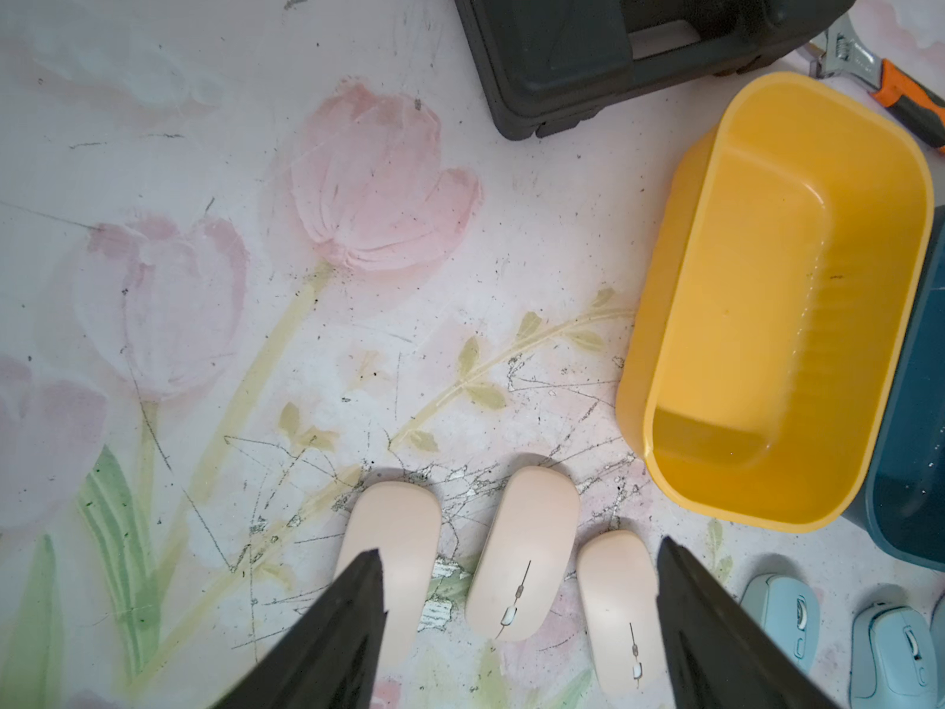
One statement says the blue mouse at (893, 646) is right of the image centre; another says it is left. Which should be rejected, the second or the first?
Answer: The second.
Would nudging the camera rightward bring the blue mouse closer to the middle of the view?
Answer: Yes.
